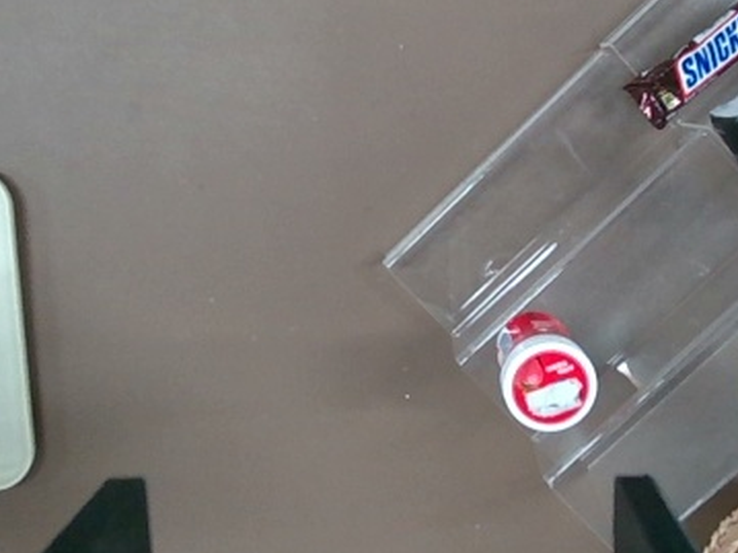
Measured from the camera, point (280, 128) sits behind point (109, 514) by 0.473 m.
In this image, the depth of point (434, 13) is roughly 0.579 m.
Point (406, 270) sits 0.615 m from the camera.
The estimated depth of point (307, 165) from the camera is 0.608 m.
